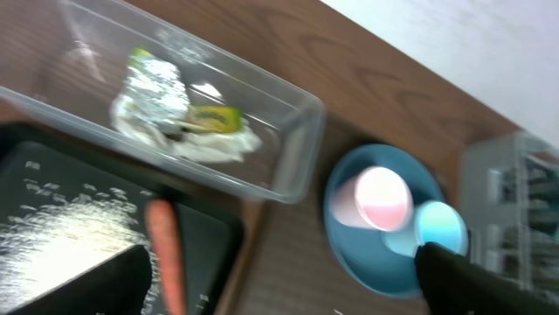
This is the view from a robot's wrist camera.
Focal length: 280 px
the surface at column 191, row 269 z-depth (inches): 13
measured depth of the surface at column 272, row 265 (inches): 14
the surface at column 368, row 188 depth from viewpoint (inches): 14
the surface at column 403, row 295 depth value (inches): 14
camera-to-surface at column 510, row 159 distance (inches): 18
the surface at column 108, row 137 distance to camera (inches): 10
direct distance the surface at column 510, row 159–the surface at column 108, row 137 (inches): 22
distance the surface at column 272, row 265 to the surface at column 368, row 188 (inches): 6
